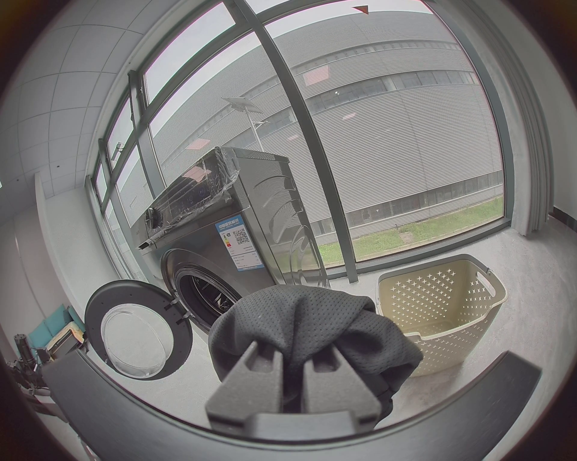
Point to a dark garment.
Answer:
(309,318)

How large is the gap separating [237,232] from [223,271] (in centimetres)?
12.2

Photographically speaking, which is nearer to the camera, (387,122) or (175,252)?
(175,252)

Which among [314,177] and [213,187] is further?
[314,177]

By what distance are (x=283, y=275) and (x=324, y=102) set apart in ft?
3.092

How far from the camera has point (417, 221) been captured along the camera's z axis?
855mm

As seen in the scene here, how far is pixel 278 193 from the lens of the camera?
410 mm

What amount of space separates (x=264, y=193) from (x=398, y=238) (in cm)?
100.5

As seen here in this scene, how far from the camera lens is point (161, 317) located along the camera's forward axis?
437 mm

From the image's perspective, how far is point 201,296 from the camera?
1.853 ft

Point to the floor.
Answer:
(534,312)

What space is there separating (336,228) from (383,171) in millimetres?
446

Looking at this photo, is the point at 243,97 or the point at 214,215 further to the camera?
the point at 243,97

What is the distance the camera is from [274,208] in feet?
1.208

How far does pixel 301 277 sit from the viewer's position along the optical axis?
41.2 cm

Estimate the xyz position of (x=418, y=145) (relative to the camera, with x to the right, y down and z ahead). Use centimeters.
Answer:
(75.6, -49.4, 68.5)

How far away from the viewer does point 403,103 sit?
61.4 cm

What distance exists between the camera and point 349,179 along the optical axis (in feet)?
2.870

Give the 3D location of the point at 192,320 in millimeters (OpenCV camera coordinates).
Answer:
(-411, 385, 540)
